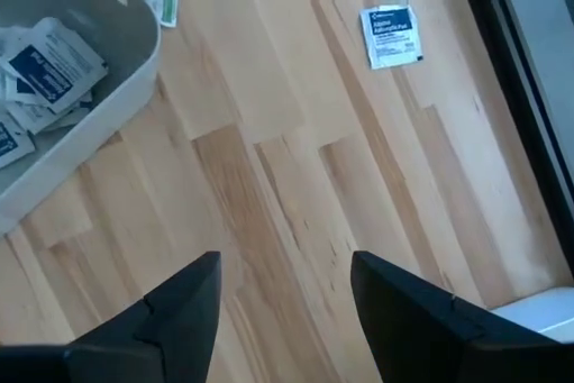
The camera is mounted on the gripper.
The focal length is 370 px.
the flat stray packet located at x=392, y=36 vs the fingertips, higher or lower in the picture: higher
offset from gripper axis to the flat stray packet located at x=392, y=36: right by 103 millimeters; up by 80 millimeters
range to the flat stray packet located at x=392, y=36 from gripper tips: 272 millimeters
